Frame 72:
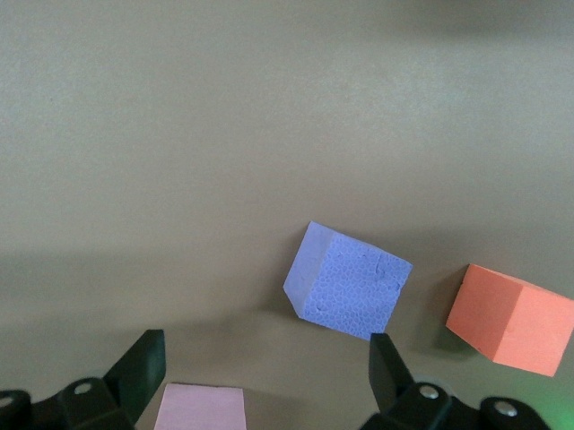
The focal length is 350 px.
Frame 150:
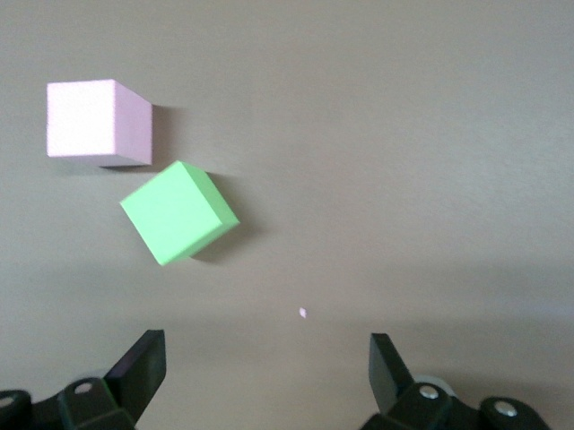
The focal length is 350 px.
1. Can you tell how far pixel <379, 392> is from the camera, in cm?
13.3 cm
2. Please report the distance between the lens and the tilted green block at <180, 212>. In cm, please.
27.1 cm
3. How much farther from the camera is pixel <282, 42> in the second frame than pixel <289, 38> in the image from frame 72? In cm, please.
7.4 cm
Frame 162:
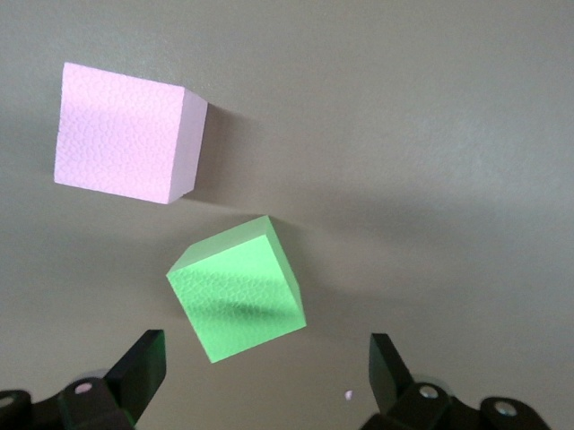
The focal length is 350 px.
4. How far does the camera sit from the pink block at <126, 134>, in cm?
17.3 cm
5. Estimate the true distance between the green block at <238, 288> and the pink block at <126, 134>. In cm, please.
9.9 cm
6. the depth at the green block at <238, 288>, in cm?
19.4 cm
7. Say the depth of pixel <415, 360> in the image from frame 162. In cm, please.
27.7 cm
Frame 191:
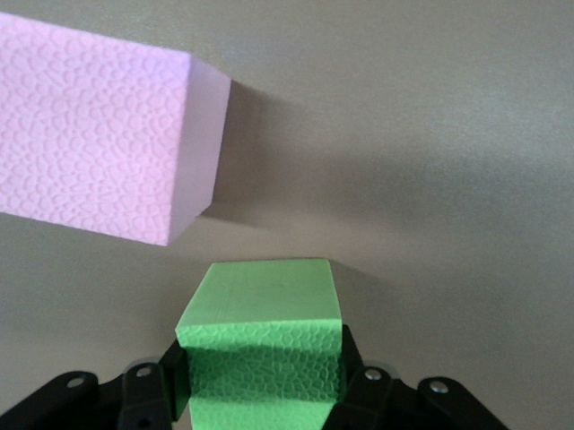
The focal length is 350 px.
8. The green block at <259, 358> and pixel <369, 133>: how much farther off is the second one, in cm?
3.9 cm
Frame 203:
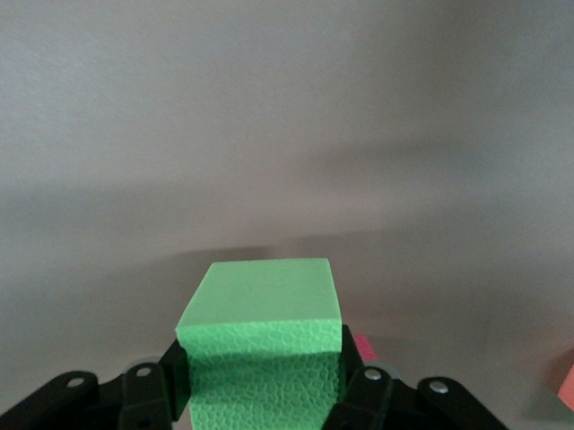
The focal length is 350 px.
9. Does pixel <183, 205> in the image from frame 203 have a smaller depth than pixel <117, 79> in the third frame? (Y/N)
N
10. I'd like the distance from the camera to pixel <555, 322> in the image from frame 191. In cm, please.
18.6 cm
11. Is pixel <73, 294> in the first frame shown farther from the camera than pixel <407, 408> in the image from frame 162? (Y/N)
Y
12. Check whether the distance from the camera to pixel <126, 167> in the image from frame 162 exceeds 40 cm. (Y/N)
N
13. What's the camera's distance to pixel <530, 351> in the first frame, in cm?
25.8 cm
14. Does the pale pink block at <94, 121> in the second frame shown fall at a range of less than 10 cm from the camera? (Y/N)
N
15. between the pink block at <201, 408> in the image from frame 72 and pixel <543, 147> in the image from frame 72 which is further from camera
Pixel <543, 147> in the image from frame 72
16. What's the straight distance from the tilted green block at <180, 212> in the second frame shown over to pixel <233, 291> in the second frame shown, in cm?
9.9 cm
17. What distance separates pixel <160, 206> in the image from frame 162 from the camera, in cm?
24.3 cm
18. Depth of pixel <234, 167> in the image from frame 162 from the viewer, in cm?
24.0 cm
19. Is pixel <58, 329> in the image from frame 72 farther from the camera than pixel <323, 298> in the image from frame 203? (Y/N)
Y
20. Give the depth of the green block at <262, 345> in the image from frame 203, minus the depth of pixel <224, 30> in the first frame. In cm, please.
-12.0 cm
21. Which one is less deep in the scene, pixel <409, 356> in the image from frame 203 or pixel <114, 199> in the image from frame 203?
Pixel <114, 199> in the image from frame 203
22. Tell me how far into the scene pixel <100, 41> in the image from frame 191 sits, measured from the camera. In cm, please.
9.8 cm
